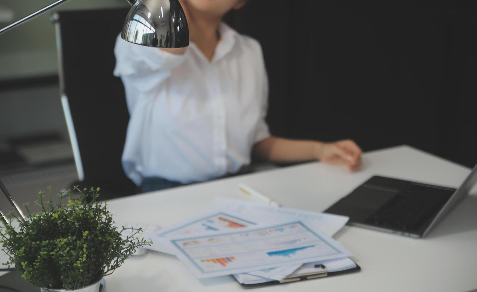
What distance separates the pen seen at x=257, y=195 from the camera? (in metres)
About 1.368 m.
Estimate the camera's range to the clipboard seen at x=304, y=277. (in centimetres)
About 111.0 cm.
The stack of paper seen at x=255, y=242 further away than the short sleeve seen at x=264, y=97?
No.
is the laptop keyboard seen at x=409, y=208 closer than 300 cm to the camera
Yes.
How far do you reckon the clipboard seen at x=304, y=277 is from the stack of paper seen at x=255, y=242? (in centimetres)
About 10.9 cm.
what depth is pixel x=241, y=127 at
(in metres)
About 1.684 m.
